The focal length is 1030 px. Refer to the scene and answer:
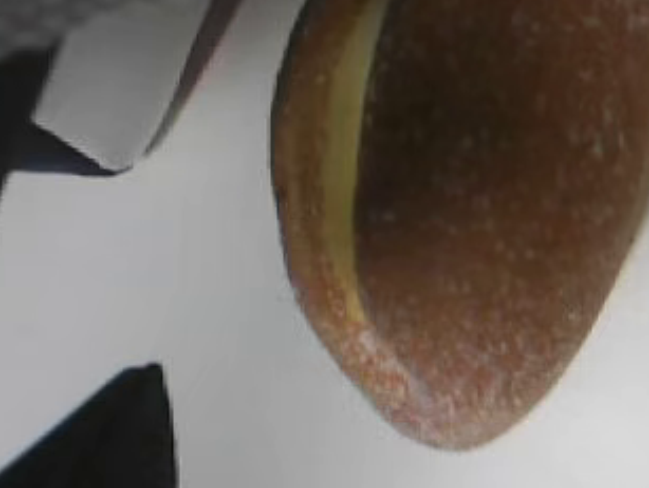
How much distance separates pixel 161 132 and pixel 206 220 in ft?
0.075

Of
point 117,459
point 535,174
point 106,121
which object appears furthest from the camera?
point 106,121

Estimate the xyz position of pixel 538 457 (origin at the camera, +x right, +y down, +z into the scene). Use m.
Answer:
(0.045, 0.045, 0.216)

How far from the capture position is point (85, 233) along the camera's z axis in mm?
262

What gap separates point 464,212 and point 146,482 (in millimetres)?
65

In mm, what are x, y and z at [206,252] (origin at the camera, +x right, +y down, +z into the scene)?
(-27, 2, 247)

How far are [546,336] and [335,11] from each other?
2.40 inches

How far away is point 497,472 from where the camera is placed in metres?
0.221

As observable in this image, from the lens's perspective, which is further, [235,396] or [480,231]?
[235,396]

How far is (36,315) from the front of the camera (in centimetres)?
27.3

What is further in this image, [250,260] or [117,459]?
[250,260]

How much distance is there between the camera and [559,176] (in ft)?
0.488

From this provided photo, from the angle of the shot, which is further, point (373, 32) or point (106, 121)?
point (106, 121)

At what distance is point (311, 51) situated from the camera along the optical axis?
165 millimetres

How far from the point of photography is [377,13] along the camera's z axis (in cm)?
15.8

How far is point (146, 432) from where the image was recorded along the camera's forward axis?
0.363 feet

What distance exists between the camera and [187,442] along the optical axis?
0.258 metres

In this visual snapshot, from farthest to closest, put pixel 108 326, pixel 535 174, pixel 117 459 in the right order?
pixel 108 326 > pixel 535 174 > pixel 117 459

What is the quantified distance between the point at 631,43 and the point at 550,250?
3.2cm

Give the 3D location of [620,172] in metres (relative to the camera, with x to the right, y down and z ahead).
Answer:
(0.043, -0.010, 0.148)

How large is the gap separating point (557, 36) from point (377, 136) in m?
0.031

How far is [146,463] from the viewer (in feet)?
0.364

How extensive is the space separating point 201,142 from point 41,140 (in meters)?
0.048
